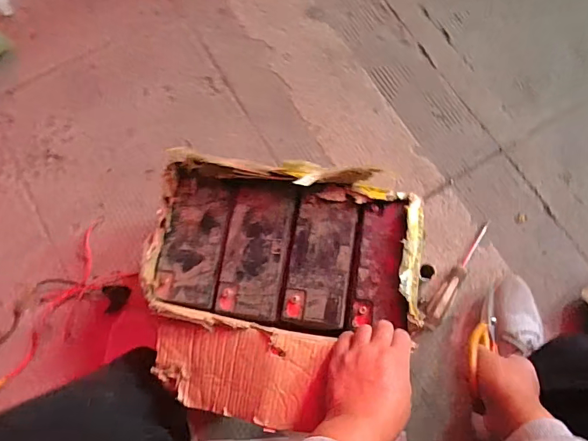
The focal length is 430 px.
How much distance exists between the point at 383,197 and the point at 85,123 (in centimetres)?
59.2

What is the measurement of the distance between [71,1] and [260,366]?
0.83 m

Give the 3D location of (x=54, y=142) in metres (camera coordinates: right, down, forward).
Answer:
(-0.423, -0.139, 0.823)

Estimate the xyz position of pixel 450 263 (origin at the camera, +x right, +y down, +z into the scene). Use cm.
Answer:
(25.5, 7.1, 67.3)

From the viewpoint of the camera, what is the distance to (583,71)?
2.440 ft

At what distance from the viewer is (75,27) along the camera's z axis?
0.89m

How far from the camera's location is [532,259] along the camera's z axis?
2.207 ft

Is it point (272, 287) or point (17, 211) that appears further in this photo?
point (17, 211)

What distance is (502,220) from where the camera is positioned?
27.37 inches

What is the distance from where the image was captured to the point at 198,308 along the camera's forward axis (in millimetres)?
528

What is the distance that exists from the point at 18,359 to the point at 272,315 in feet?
1.46

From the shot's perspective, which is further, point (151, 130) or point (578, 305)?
point (151, 130)

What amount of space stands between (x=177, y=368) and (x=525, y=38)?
81.5 centimetres

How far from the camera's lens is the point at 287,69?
0.82 meters

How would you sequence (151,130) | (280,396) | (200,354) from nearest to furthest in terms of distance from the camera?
(280,396) < (200,354) < (151,130)

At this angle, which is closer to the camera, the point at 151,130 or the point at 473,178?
the point at 473,178

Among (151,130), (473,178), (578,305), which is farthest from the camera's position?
(151,130)

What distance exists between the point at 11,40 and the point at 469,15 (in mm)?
867

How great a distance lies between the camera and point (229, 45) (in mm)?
846

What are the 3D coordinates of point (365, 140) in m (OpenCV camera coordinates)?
(0.128, -0.143, 0.757)

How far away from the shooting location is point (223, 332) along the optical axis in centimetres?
48.9

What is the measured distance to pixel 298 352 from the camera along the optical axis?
0.46 m

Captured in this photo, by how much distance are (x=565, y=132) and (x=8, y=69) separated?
102.7 cm
